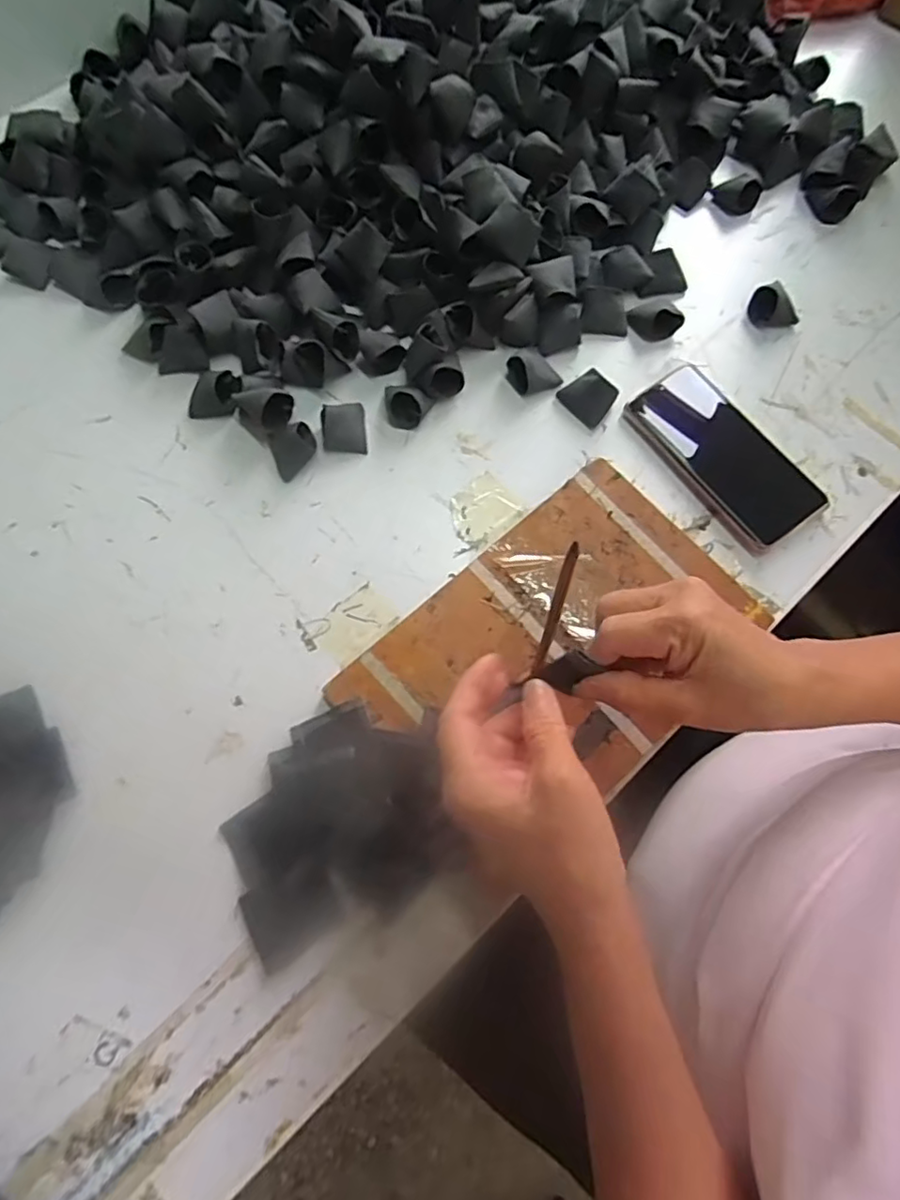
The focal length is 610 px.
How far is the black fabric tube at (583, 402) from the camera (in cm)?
49.4
